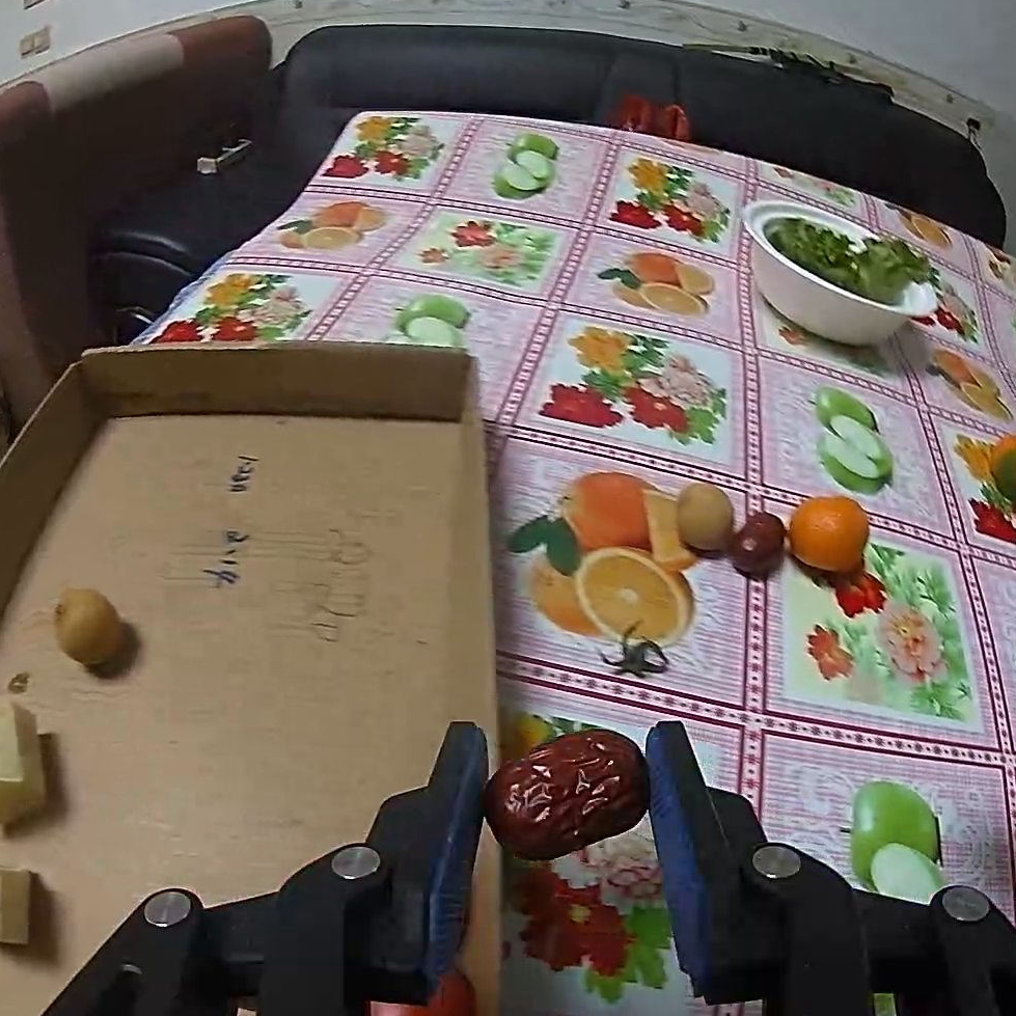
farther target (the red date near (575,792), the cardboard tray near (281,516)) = The cardboard tray
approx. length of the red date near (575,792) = 29 mm
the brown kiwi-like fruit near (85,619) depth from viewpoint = 168 mm
